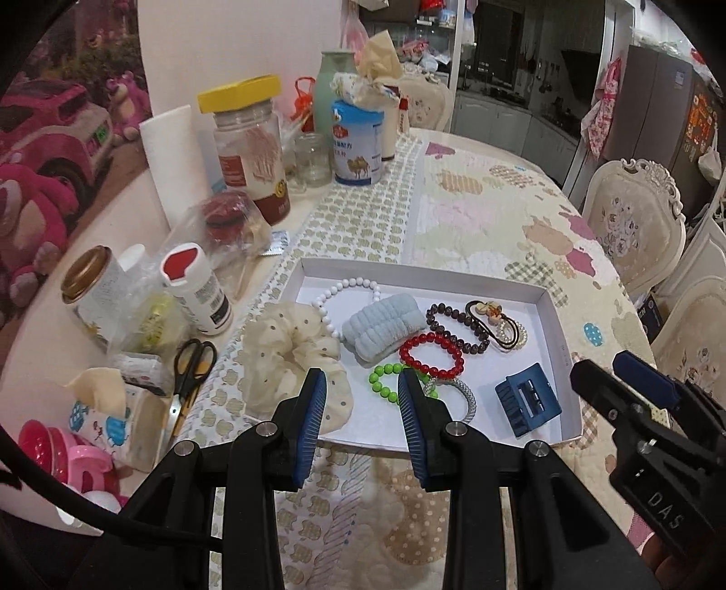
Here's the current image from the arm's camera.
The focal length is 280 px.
1. How far from the camera would you say the cream dotted scrunchie near (282, 345) is in centimeters? No need to be exact.
approximately 24 cm
2. In this picture, how far from the camera is the point at (209, 473) in centimeters? No need to be exact.
approximately 6 cm
3. the depth at the blue tin near (359, 141) in centimeters? No need to be exact.
approximately 46 cm
4. what depth is the paper roll near (175, 159) at
(in centimeters) No need to be exact.
approximately 28 cm
5. Estimate how far the paper roll near (175, 159) lies from the cream dotted scrunchie near (282, 345) in the physical scene. (in centimeters) No need to be exact.
approximately 30 cm
